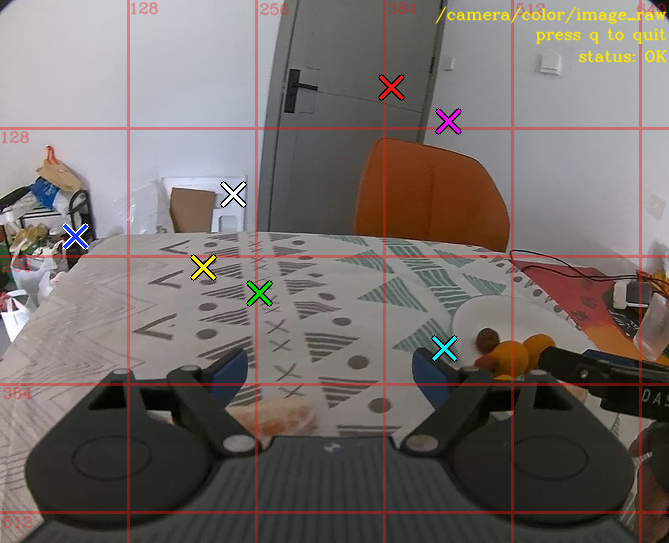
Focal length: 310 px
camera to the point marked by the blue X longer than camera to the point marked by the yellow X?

yes

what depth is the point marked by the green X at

32.9 cm

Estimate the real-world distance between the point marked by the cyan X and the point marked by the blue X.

176.5 cm

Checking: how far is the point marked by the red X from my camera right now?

144.6 cm

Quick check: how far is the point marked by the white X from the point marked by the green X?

138.3 cm

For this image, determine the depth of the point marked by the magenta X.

139.9 cm

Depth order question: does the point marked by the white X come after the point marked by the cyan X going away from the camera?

yes

